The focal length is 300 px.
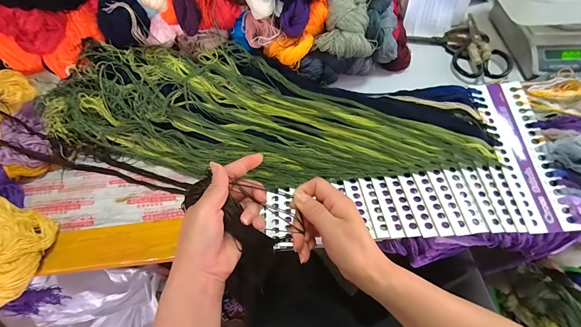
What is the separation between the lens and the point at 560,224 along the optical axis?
0.408 metres

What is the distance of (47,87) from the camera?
58.4 cm

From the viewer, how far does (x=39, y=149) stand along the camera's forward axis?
51.8cm

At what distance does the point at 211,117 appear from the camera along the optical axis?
0.526 metres

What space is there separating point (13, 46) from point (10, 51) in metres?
0.016

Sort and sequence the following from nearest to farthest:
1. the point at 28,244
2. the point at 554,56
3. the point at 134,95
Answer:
the point at 28,244, the point at 134,95, the point at 554,56

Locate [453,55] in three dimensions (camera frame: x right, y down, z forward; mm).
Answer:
(364, -241, 663)

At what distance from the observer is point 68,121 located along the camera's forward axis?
532 millimetres

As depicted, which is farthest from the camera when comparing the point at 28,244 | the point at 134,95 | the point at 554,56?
the point at 554,56

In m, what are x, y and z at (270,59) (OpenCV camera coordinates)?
(-0.038, -0.200, 0.573)

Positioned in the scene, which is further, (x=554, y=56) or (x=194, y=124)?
(x=554, y=56)

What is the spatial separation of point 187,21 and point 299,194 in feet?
1.214

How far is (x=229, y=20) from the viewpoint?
53.7 centimetres

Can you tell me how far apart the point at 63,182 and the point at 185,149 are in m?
0.227

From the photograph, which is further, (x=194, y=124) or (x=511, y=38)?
(x=511, y=38)

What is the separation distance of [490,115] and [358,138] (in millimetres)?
211

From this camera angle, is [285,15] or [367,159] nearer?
[367,159]

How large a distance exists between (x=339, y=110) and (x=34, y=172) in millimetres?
548

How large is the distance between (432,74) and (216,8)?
1.520 feet

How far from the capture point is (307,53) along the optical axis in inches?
22.60

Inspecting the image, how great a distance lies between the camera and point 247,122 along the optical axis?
52.9cm

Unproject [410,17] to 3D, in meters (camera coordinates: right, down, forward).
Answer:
(0.273, -0.331, 0.677)

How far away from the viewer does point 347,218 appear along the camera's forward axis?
300 millimetres
